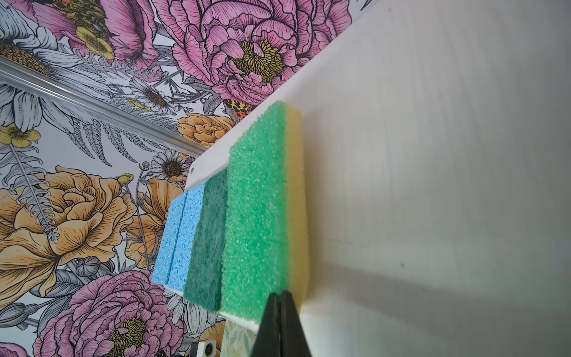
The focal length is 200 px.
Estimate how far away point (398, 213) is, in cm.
9.0
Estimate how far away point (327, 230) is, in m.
0.116
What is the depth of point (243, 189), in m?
0.148
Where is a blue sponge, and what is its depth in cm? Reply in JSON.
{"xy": [193, 203], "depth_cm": 25.7}
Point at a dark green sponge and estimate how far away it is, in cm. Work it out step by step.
Position in the image: (203, 293)
Opposite edges: (201, 305), (210, 178)
Span in the image = √((210 - 201)² + (305 - 178)²) = 127 px
True span ≈ 11.6 cm
Depth = focal length × true span / span in the image = 200 × 11.6 / 127 = 18.3 cm
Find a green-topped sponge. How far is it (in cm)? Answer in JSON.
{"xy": [264, 257], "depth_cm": 11.3}
